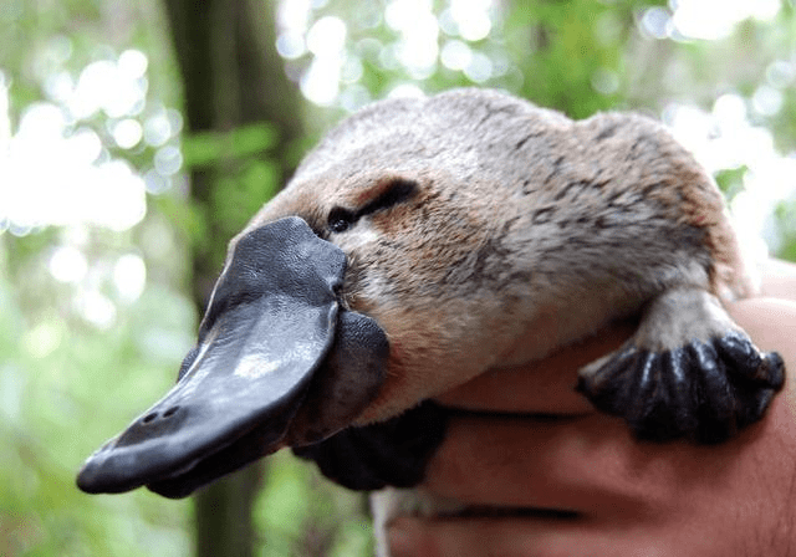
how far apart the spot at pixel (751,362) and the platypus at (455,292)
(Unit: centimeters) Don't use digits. six centimetres
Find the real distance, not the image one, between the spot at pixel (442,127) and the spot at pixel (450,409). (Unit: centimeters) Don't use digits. seven centimetres
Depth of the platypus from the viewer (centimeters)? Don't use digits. twenty-three centimetres
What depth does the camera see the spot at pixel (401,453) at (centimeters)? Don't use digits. twenty-seven centimetres
